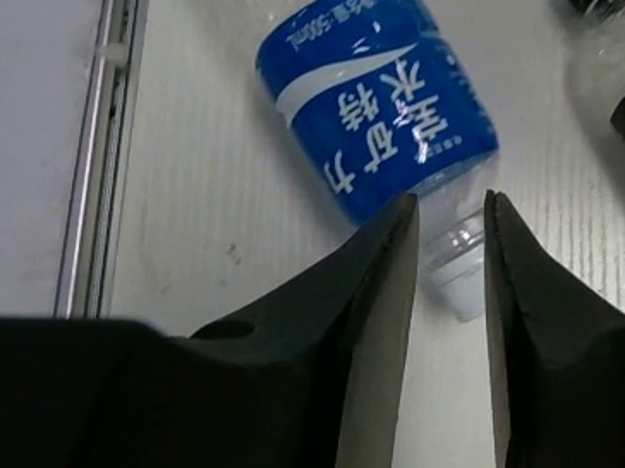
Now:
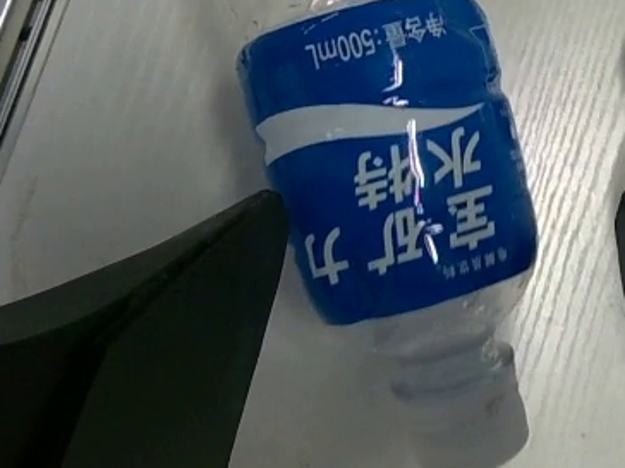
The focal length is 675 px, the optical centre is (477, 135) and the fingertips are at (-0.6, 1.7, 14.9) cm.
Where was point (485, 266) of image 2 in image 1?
[445, 149]
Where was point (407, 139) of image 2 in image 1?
[367, 77]
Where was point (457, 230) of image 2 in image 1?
[418, 129]
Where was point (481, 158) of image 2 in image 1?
[424, 78]
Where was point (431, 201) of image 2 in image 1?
[394, 113]
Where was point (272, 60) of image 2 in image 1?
[270, 54]
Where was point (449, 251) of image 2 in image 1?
[415, 143]
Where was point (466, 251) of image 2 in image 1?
[427, 141]
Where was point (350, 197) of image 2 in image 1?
[340, 126]
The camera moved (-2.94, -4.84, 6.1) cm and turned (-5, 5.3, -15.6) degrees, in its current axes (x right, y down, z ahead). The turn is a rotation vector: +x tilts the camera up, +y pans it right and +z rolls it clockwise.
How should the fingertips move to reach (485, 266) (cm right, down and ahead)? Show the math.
In image 1: (445, 149)
Lens distortion: small
With the camera's turn undone = (445, 149) rotated by (5, -5.3, 15.6) degrees = (388, 73)
Disparity in y = 73 - 266 = -193 px
Pixels from centre = 73 - 135 = -62 px
Depth = (focal length * move down - pixels from centre * move ahead) / disparity = (675 * (-4.84) - (-62) * 6.1) / (-193) = (-3267 - (-378.2)) / (-193) = -2888.8 / (-193) = 15.0 cm
Right of the camera = (x - centre x) * depth / focal length = (485 - 477) * 15.0 / 675 = 0.2 cm
Down from the camera = (y - centre y) * depth / focal length = (266 - 135) * 15.0 / 675 = 2.9 cm
Offset = (right, down, depth) - fingertips = (0.2, 2.9, 15.0) - (-0.6, 1.7, 14.9) = (0.8, 1.2, 0.1) cm
Between the fingers? yes
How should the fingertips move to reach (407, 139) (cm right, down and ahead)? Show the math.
In image 1: (367, 77)
Lens distortion: small
With the camera's turn undone = (367, 77) rotated by (5, -5.3, 15.6) degrees = (329, -21)
Disparity in y = -21 - 139 = -160 px
Pixels from centre = -21 - 135 = -156 px
Depth = (focal length * move down - pixels from centre * move ahead) / disparity = (675 * (-4.84) - (-156) * 6.1) / (-160) = (-3267 - (-951.6)) / (-160) = -2315.4 / (-160) = 14.5 cm
Right of the camera = (x - centre x) * depth / focal length = (407 - 477) * 14.5 / 675 = -1.5 cm
Down from the camera = (y - centre y) * depth / focal length = (139 - 135) * 14.5 / 675 = 0.1 cm
Offset = (right, down, depth) - fingertips = (-1.5, 0.1, 14.5) - (-0.6, 1.7, 14.9) = (-0.9, -1.6, -0.4) cm
Between the fingers? maybe
